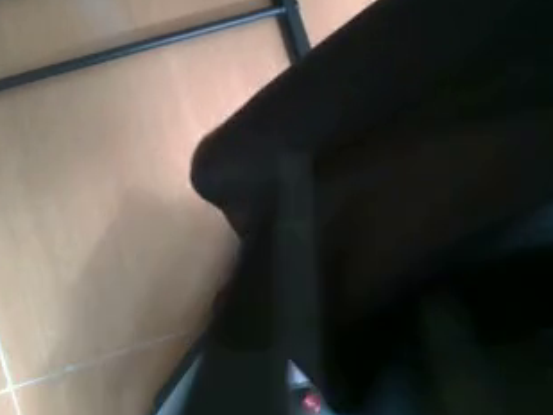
<question>How long would a straight line from the spot at (210, 267) to the spot at (149, 15) be (meters)?</question>
<answer>0.481 meters.</answer>
<question>dist the spot at (136, 160) to the spot at (34, 262) (meters)?</question>
<answer>0.252 meters.</answer>
<question>What's the depth of the spot at (174, 143) in this frame (meters)?</question>
<answer>1.090 meters.</answer>
<question>Tell me if the spot at (34, 262) is beyond 2.4 meters from the camera. True or false?</question>
<answer>False.</answer>
<question>Where along the depth axis is the spot at (122, 8), counting from the camera (meters)?</question>
<answer>1.084 meters.</answer>
